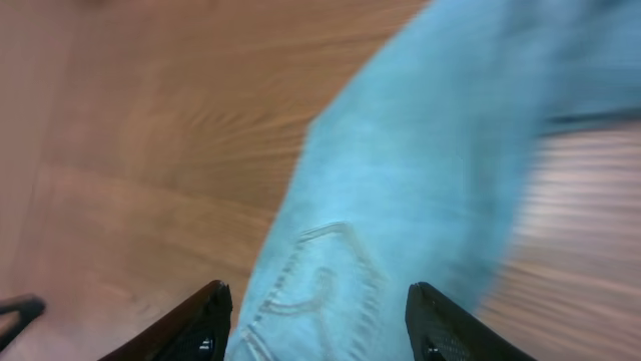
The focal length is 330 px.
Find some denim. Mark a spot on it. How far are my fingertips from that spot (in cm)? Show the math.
Where the fingertips would meet: pixel (316, 298), depth ≈ 9.5 cm
Denim: pixel (502, 73), depth ≈ 24.3 cm
Forward = object depth - fingertip depth = 24.3 - 9.5 = 14.8 cm
Right of the fingertips ≈ 13.9 cm
Down from the fingertips ≈ -11.4 cm
Distance = √(forward² + right² + down²) = √(14.8² + 13.9² + (-11.4)²) = 23.3 cm
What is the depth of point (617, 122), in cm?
23.8
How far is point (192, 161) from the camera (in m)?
0.470
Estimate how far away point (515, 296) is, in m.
0.250
